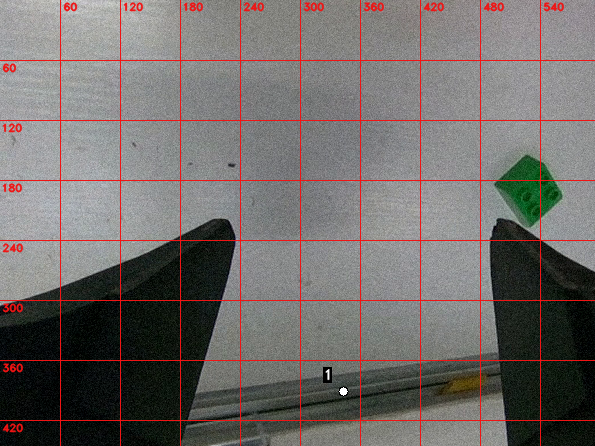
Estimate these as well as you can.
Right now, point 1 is two hundred forty-four millimetres from the gripper tips.
